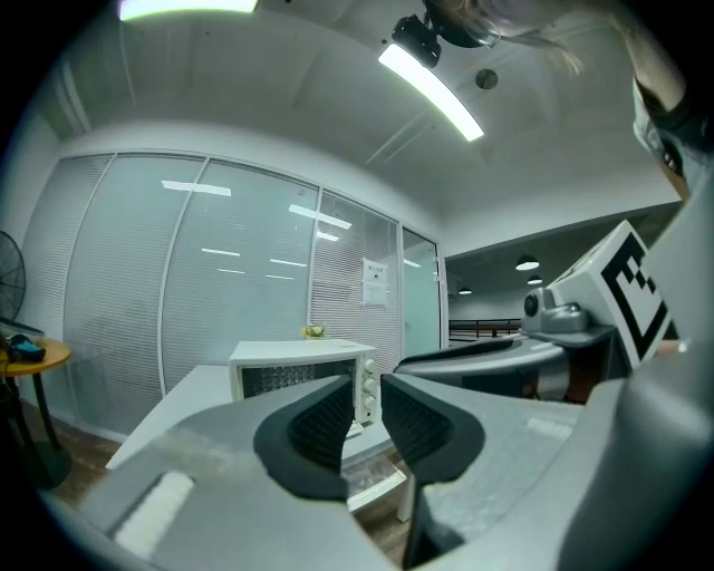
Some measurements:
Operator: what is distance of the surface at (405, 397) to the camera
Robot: 0.08 m
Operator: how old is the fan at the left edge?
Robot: Can't tell the fan's age from a photo.
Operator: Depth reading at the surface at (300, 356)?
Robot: 0.40 m
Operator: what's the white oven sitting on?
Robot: a white table
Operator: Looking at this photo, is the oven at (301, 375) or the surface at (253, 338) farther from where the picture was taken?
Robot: the surface at (253, 338)
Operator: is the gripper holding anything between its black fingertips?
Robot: No, there's nothing between the fingertips.
